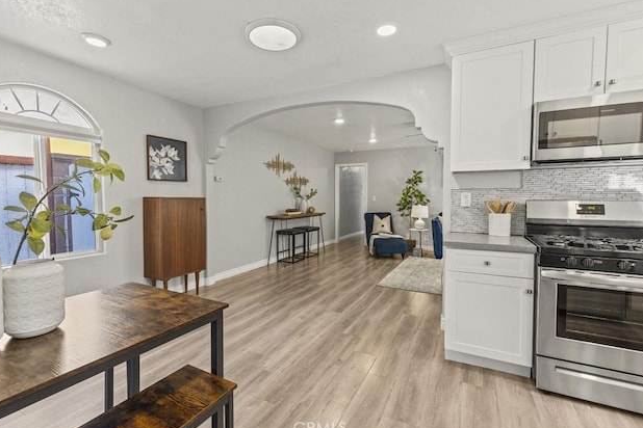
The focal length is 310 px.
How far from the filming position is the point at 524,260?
2.05 meters

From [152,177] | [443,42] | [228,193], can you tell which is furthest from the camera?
[228,193]

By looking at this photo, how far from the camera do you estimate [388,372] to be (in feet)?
7.21

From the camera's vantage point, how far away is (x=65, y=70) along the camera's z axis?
282 cm

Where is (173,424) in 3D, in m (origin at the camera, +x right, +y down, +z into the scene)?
(-0.49, 0.70, 1.01)

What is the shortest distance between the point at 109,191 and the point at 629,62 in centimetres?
450

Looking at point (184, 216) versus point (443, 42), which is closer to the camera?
point (443, 42)

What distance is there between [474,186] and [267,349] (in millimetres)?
2261

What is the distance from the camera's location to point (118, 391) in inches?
76.6

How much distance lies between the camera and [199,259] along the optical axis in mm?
3843

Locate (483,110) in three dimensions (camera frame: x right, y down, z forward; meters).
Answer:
(1.29, -0.82, 2.46)

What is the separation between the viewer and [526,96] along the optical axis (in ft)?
7.60

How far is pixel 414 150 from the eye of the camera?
7.54m

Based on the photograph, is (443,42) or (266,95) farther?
(266,95)

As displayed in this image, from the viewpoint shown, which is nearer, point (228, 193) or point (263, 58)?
point (263, 58)

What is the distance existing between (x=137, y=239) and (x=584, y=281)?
405cm

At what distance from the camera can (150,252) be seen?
138 inches

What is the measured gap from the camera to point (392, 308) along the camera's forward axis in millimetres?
3459

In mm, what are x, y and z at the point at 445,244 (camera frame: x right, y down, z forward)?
(929, 230, 2301)

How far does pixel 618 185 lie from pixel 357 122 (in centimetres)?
355

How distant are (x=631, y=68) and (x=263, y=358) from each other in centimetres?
327

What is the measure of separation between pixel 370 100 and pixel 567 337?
254cm

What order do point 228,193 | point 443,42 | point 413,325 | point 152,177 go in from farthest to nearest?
point 228,193
point 152,177
point 413,325
point 443,42
